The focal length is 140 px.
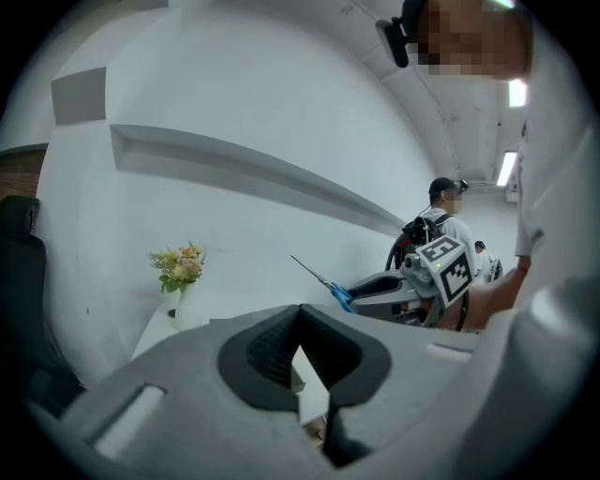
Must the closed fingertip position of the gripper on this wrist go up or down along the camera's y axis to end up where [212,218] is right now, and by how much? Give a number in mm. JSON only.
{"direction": "up", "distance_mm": 145}

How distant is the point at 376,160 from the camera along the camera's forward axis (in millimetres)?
929

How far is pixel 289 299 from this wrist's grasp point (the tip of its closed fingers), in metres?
0.805

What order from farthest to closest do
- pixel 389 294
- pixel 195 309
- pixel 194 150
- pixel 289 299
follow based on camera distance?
1. pixel 289 299
2. pixel 194 150
3. pixel 195 309
4. pixel 389 294

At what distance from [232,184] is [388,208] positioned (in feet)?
3.726

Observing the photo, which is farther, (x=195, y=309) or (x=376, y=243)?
(x=376, y=243)

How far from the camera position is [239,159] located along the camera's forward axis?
1.963 feet

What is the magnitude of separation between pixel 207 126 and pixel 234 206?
36.7 centimetres

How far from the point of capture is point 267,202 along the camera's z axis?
71.6cm

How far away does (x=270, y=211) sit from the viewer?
72.9 centimetres

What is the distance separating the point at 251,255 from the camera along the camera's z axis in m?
0.703

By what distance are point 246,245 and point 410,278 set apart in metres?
0.668

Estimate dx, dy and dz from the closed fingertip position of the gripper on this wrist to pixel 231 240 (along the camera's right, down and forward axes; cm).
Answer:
(-34.3, -4.5, 53.5)

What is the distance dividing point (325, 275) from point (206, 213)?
0.817m

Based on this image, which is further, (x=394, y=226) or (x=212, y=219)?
(x=394, y=226)

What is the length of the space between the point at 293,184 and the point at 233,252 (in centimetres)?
49.5

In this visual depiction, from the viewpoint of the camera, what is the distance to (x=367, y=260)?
120.9 centimetres

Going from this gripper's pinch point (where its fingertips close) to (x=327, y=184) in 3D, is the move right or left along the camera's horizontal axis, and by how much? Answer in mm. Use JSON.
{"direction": "right", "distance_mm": 146}

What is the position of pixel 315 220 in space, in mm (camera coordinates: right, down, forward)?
(95, -113, 878)

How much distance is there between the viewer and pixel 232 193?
622 mm

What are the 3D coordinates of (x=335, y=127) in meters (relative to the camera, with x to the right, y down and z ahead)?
(0.207, -0.664, 0.699)

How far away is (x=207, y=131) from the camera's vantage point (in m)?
0.398

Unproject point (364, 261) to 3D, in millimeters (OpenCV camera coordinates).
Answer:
(570, 200, 1189)

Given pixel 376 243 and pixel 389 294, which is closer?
pixel 389 294

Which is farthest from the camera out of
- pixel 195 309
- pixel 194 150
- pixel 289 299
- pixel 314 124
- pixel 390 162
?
pixel 390 162

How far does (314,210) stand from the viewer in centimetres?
86.8

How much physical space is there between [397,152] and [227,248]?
1.721m
